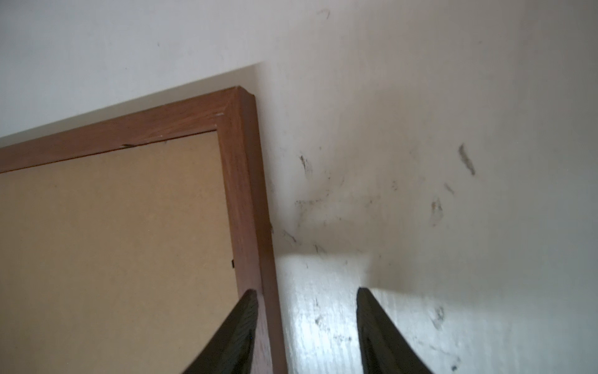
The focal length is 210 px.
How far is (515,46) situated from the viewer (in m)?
0.081

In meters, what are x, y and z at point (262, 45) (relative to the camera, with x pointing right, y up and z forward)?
(-0.023, 0.067, 0.109)

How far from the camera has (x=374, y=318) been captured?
77mm

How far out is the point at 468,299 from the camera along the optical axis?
0.092 meters

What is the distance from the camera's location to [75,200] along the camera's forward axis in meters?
0.155

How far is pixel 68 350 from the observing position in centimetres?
17.0

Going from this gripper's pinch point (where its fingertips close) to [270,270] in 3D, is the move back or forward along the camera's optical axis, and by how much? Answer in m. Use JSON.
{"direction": "forward", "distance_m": 0.018}

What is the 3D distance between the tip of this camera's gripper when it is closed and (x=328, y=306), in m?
0.023

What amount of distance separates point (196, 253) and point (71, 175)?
0.389 ft

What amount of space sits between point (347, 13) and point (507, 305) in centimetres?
13.9

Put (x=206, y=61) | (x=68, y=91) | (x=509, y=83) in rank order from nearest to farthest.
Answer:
(x=509, y=83)
(x=206, y=61)
(x=68, y=91)

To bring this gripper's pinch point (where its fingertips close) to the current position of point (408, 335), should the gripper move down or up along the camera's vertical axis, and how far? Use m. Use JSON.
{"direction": "down", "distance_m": 0.018}

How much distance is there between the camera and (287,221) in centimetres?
11.3

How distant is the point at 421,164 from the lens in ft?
0.305

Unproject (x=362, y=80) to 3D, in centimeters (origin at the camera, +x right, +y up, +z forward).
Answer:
(2.6, 4.4, 9.7)

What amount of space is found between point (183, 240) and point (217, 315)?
4.8cm

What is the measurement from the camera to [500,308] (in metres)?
0.089

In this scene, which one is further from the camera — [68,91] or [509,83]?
[68,91]

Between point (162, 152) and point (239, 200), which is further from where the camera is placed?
point (162, 152)

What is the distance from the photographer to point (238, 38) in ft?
0.367

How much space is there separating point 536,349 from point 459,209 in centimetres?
6.2

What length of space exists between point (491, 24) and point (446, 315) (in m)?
0.117

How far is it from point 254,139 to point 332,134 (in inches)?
1.60

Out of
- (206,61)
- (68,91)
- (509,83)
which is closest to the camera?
(509,83)

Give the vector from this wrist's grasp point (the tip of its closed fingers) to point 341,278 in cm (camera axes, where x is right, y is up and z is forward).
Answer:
(1.9, 0.4, 1.3)

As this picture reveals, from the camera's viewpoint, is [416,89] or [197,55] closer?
[416,89]

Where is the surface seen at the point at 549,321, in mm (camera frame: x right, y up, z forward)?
(99, -53, 85)
